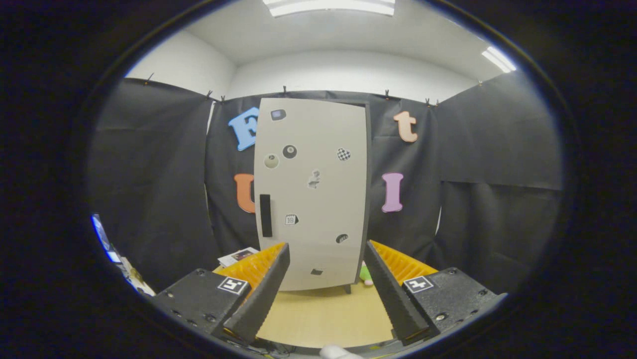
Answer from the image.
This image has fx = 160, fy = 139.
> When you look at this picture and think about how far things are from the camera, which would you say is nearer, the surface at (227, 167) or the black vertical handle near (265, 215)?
the black vertical handle near (265, 215)
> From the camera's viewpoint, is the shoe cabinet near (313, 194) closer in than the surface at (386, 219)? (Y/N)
Y
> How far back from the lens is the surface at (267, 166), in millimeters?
483 mm
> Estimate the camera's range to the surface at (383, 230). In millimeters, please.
1071 mm
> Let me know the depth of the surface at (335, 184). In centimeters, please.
52.3 cm
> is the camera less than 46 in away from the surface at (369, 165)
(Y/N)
Y
